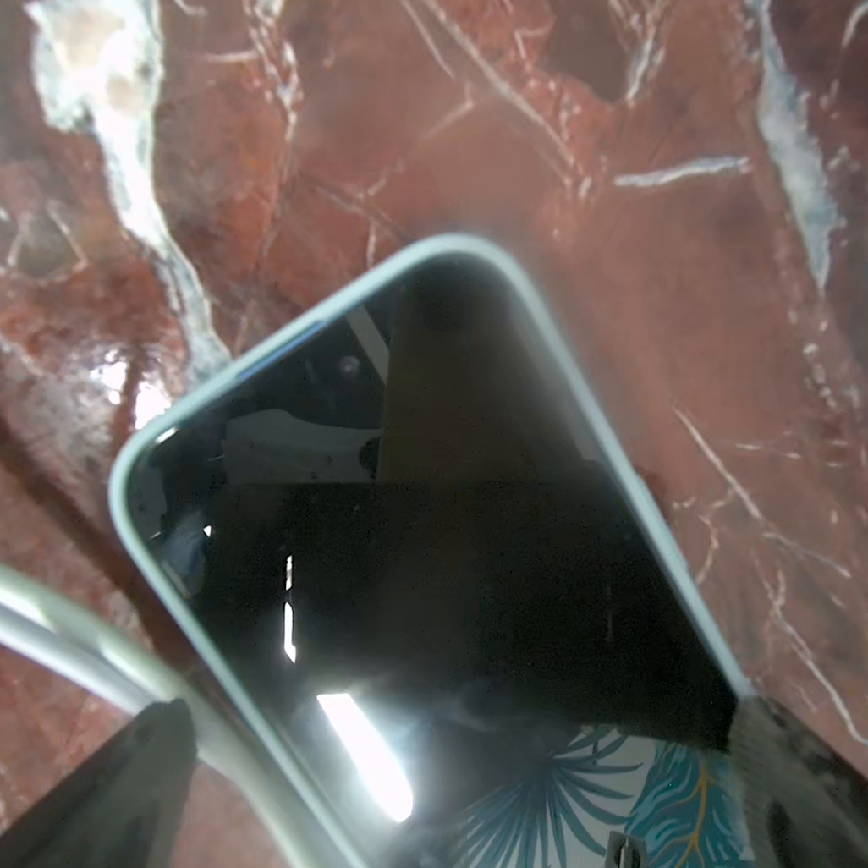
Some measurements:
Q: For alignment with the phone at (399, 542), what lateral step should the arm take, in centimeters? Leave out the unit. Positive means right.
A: -1.0
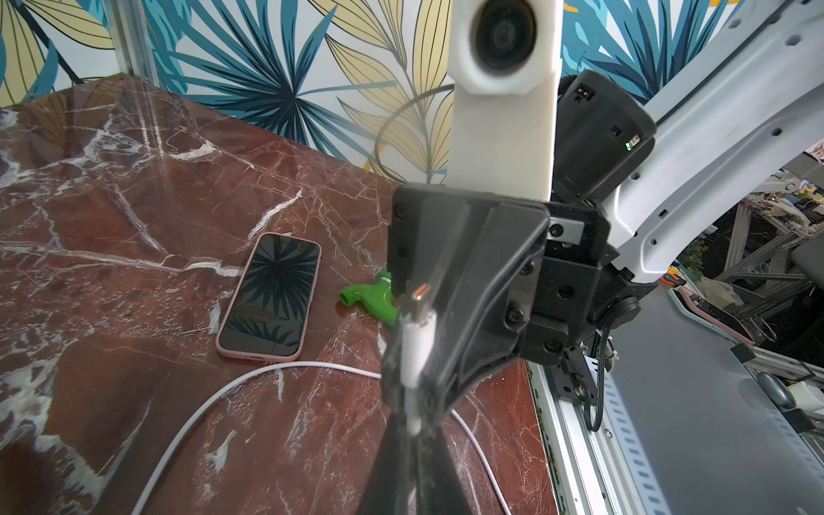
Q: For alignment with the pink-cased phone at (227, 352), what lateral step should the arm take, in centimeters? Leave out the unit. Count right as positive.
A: -16.3
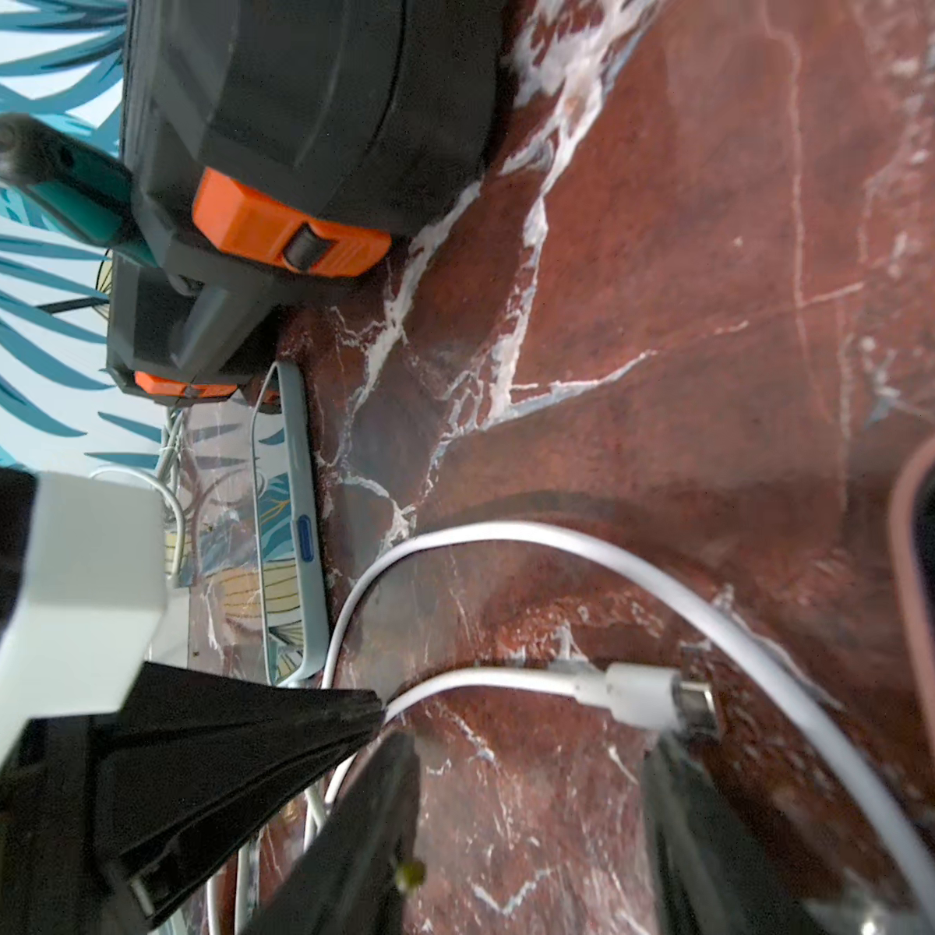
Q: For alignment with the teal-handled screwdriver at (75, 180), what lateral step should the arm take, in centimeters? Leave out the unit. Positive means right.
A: -14.6
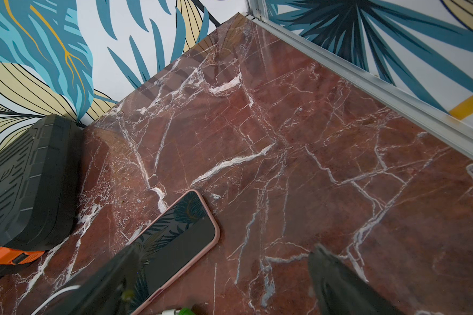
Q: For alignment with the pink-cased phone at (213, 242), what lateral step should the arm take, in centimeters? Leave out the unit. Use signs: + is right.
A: -1.1
